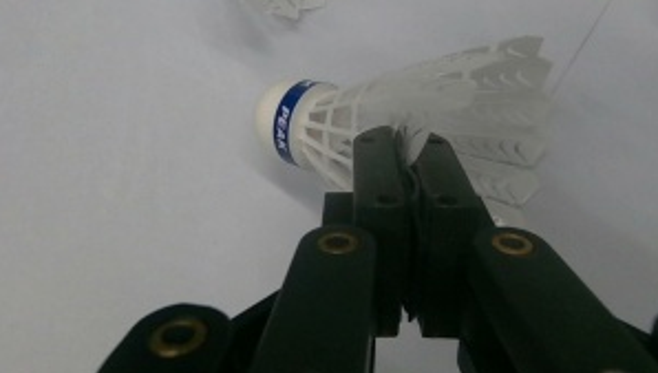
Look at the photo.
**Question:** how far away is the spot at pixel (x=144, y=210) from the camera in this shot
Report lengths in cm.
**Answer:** It's about 16.8cm away.

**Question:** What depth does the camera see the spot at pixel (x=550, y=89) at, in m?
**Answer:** Looks like 0.137m.

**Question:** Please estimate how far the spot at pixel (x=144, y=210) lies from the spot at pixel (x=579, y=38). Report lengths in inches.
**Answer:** Just about 6.0in.

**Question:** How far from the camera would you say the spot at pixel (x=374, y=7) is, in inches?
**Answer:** It's about 6.4in away.

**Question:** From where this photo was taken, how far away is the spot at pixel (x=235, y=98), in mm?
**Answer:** Somewhere near 170mm.

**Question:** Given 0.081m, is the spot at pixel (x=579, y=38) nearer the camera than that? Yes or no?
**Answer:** No.

